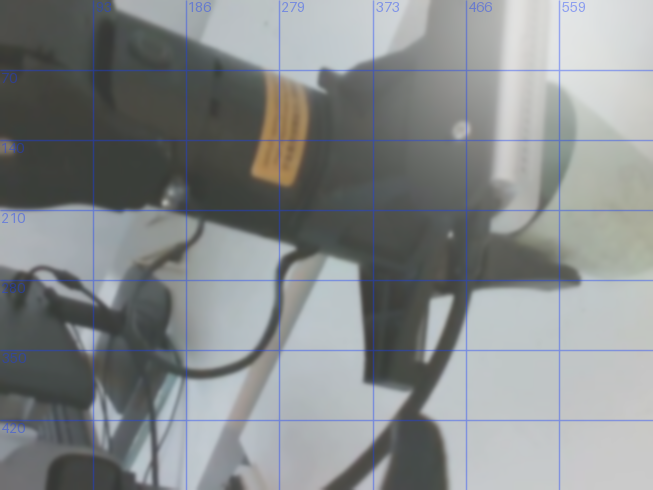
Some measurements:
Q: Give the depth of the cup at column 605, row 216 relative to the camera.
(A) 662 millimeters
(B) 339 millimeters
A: (B)
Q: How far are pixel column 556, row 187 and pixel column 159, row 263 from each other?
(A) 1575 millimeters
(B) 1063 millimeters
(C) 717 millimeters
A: (C)
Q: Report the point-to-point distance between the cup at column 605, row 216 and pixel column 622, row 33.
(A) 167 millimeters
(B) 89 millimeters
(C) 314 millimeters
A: (A)
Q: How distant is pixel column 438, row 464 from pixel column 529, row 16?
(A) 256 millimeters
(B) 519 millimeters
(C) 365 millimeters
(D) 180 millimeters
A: (D)
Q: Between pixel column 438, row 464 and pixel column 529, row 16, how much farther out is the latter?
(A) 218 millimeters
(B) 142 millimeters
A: (B)
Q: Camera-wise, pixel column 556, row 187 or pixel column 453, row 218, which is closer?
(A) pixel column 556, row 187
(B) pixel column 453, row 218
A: (B)
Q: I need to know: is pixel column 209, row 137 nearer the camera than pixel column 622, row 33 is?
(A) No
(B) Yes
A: (B)
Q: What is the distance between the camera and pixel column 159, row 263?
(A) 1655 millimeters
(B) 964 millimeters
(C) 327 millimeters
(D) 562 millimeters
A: (B)
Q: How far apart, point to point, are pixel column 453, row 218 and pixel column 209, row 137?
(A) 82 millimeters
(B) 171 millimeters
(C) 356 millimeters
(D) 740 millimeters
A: (A)
